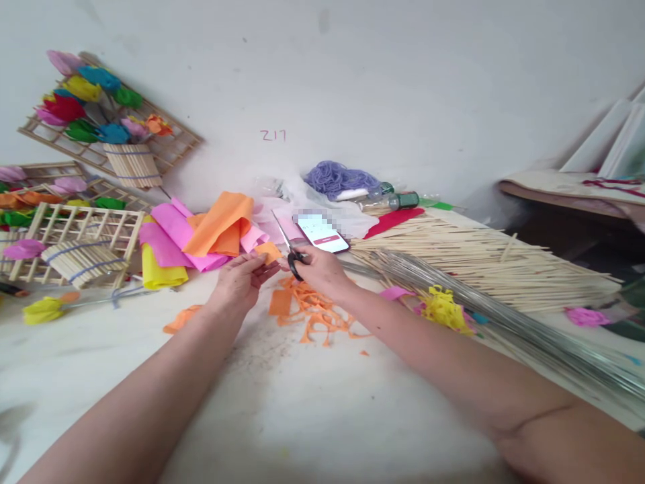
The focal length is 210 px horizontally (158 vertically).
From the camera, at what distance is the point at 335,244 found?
0.461 m

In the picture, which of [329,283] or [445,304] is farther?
[445,304]

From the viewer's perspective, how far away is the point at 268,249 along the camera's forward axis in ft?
1.071

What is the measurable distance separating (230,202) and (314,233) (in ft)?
0.734

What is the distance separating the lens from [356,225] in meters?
0.491

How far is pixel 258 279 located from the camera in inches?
12.84

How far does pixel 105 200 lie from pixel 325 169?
51.0 cm

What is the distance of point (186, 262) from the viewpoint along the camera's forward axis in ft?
1.265

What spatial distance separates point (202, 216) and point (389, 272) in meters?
0.414

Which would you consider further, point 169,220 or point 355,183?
point 355,183

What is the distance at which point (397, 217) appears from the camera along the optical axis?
57.0 cm

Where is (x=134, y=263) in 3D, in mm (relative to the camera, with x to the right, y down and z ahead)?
(-356, 54, 368)

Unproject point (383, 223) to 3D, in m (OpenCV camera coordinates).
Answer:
(0.148, -0.060, 0.532)

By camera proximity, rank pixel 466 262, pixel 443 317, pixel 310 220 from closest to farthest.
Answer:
1. pixel 443 317
2. pixel 466 262
3. pixel 310 220

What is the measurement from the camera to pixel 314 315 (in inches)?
12.63

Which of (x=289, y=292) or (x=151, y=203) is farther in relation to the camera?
(x=151, y=203)

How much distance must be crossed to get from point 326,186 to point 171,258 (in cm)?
43.3

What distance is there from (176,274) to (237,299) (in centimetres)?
18.5

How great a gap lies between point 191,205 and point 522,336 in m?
0.751

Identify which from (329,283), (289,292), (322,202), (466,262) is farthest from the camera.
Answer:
(322,202)

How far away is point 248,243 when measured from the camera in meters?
0.418

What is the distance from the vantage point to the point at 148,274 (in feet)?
1.078

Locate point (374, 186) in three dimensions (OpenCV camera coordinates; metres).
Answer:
(0.138, -0.199, 0.580)
